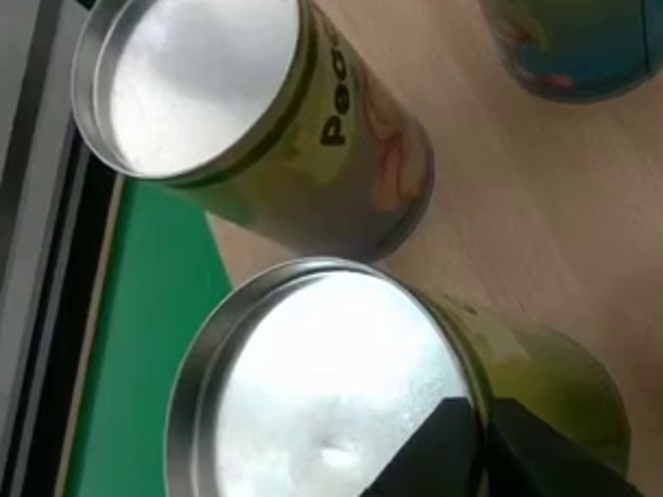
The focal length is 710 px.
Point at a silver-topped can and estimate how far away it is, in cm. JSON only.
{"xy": [232, 103], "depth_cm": 16.4}
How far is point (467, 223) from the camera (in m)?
0.246
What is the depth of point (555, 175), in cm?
23.8
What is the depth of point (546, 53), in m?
0.214
